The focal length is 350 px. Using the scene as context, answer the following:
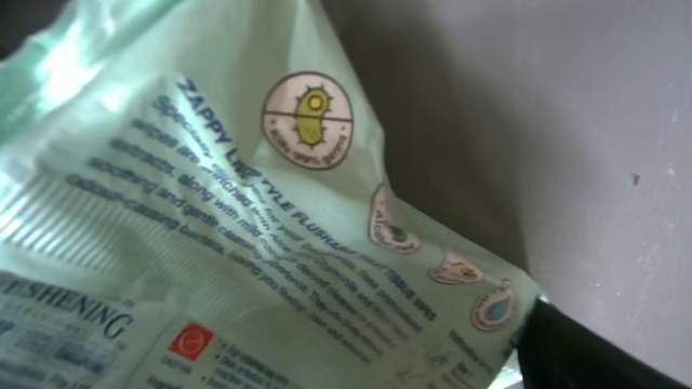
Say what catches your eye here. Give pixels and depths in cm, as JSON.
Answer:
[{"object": "wipes pack", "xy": [217, 216], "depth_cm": 7.7}]

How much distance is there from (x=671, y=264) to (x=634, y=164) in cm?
3.0

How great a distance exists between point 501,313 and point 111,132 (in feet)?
0.30

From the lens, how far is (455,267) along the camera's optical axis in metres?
0.08

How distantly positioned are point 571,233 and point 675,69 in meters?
0.04

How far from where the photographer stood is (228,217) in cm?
7.7

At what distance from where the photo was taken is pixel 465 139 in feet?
0.27

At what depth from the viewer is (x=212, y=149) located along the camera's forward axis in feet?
0.24

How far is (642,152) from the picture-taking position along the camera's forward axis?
0.265 feet

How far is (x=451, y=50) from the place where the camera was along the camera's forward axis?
76mm

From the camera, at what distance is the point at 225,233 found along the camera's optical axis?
0.08 meters

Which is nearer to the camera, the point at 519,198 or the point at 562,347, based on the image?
the point at 562,347

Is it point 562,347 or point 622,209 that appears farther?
point 622,209

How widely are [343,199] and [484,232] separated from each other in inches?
1.50

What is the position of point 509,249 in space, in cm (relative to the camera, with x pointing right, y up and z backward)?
(4.1, -1.3, -8.8)

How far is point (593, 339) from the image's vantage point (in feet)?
0.20

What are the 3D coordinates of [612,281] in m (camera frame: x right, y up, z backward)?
(0.069, -0.022, -0.090)
